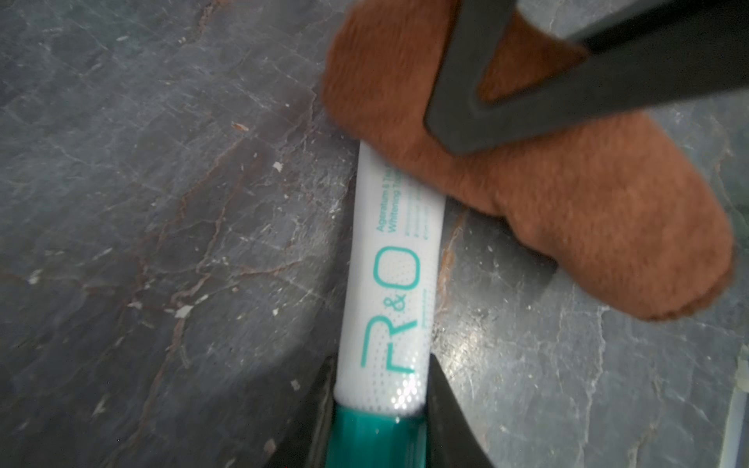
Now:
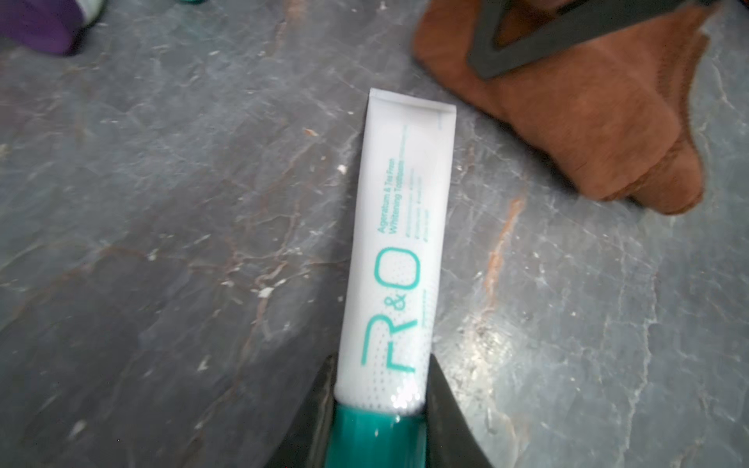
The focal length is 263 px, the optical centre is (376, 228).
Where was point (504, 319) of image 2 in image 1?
[459, 320]
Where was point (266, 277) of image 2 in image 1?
[184, 294]
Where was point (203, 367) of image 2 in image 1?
[100, 410]
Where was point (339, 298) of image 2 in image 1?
[275, 311]
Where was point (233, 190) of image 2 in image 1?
[143, 195]
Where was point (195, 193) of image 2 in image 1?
[94, 200]
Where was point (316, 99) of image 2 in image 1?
[247, 90]
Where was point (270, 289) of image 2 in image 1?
[190, 307]
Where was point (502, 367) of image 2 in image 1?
[457, 371]
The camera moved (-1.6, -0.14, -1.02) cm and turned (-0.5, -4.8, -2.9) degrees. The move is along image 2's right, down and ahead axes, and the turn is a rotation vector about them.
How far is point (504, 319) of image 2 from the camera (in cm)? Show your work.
Match in image 1: (459, 320)
Lens distortion: small
With the camera's turn undone = (459, 320) rotated by (0.5, 4.8, 2.9) degrees = (479, 325)
Shift in x = 479 − 504 = -25 px
Pixels from centre = 479 − 376 = 103 px
Depth = (focal length × move right − pixels from centre × move ahead) ÷ shift = (263 × (-1.6) − 103 × (-1.02)) ÷ (-25) = (-420.8 − (-105.06)) ÷ (-25) = -315.74 ÷ (-25) = 12.6 cm
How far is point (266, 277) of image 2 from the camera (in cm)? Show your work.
Match in image 1: (184, 294)
Lens distortion: small
With the camera's turn undone = (184, 294) rotated by (0.5, 4.8, 2.9) degrees = (213, 279)
Shift in x = 213 − 266 = -53 px
Pixels from centre = 213 − 376 = -163 px
Depth = (focal length × move right − pixels from centre × move ahead) ÷ shift = (263 × (-1.6) − (-163) × (-1.02)) ÷ (-53) = (-420.8 − 166.26) ÷ (-53) = -587.06 ÷ (-53) = 11.1 cm
